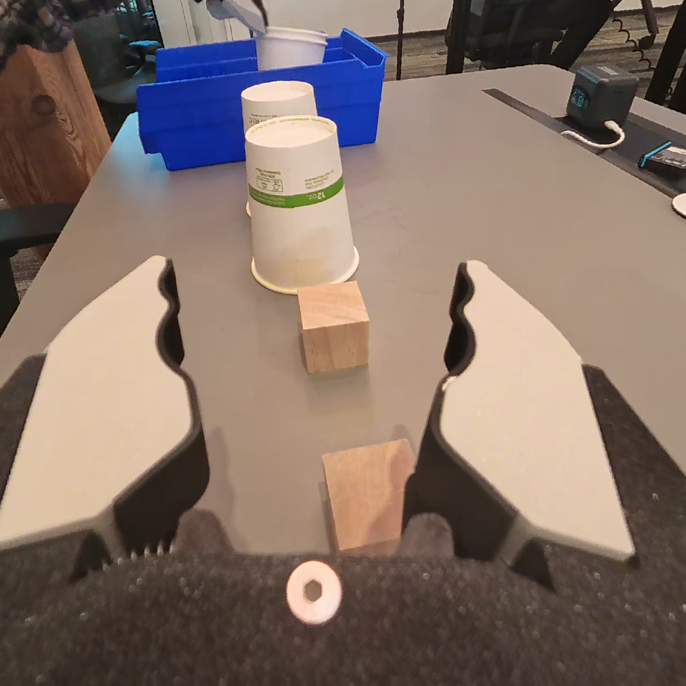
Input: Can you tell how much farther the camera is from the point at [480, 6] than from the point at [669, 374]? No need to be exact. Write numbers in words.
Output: One hundred eighty-one centimetres.
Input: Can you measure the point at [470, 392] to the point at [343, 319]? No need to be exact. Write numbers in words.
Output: Seventeen centimetres.
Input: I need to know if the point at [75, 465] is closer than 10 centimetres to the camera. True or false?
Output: True.
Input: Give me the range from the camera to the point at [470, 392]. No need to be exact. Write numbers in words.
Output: Eight centimetres.
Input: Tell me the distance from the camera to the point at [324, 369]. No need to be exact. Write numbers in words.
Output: Twenty-eight centimetres.
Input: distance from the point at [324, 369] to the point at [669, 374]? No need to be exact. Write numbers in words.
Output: Twenty centimetres.
